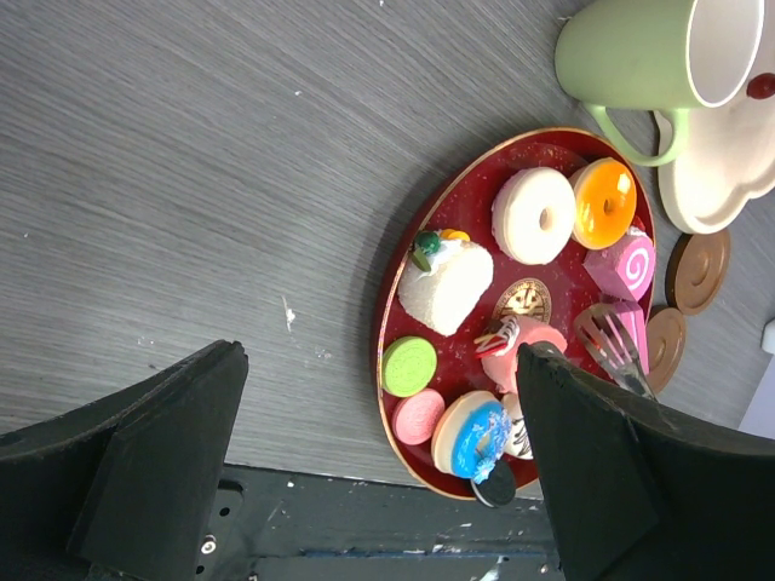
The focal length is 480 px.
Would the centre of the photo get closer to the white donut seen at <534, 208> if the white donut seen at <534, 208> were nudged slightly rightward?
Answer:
No.
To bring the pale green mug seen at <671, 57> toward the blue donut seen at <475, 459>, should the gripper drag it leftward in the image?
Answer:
Yes.
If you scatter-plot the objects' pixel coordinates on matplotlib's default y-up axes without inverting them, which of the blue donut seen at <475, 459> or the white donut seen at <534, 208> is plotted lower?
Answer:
The white donut.
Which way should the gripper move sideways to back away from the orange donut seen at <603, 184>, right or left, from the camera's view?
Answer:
Left.
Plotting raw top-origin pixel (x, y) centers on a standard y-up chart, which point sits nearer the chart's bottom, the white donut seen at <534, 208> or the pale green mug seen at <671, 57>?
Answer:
The pale green mug.
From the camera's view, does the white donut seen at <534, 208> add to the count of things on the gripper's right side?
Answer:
Yes.
